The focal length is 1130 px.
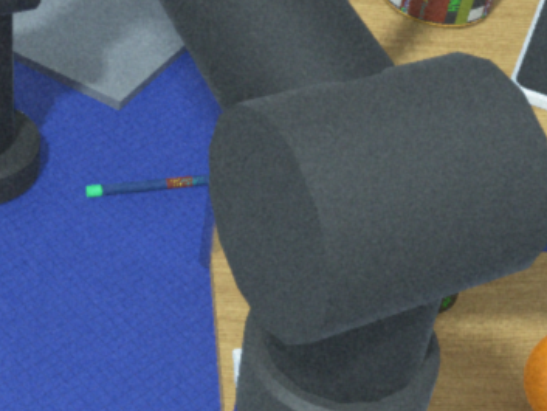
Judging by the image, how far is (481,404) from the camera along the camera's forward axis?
803mm

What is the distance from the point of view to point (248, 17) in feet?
1.200

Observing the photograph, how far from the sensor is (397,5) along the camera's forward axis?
2.082 ft

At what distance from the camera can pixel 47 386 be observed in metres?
0.783

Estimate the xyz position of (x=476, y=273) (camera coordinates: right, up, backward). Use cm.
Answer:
(6.1, -2.0, -34.8)

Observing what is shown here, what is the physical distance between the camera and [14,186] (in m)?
0.892

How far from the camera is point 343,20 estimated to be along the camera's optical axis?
364mm

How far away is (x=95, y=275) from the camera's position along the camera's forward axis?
0.860 m

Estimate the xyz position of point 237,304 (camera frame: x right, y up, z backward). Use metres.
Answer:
(-0.026, -0.072, -0.836)

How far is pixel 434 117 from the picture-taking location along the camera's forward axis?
1.086ft

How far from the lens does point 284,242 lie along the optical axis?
0.331 metres
